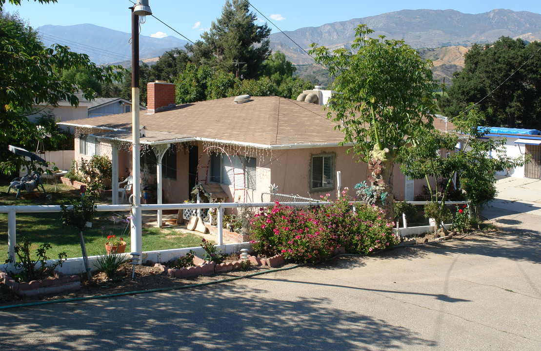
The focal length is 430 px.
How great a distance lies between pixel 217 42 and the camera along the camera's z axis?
54000 millimetres

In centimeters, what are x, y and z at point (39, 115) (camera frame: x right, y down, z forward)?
(-1456, -377, 2700)

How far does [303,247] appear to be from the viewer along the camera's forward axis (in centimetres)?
772

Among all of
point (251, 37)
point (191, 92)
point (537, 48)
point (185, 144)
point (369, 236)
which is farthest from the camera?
point (251, 37)

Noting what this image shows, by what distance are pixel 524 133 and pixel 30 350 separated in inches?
1189

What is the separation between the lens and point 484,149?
468 inches

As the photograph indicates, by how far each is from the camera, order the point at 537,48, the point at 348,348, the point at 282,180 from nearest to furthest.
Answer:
the point at 348,348, the point at 282,180, the point at 537,48

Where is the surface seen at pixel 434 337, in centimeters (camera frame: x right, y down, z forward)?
(199, 196, 518)

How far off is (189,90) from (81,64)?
19575 millimetres

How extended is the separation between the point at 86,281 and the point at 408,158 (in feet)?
31.0

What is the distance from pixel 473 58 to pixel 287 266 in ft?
122

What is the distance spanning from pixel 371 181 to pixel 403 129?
1522 mm

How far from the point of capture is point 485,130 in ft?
40.9

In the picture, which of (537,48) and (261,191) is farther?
(537,48)

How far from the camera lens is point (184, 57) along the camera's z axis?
185ft

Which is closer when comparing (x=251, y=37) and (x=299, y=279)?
(x=299, y=279)

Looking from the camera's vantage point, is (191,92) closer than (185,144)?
No

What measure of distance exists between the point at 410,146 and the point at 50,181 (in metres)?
15.4

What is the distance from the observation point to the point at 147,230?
36.1 ft

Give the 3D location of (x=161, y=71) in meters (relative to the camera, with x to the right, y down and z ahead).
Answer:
(-14.70, -14.07, 57.81)

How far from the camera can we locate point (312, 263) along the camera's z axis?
8.01 m

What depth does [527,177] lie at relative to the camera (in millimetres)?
26734

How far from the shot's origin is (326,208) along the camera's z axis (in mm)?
8734
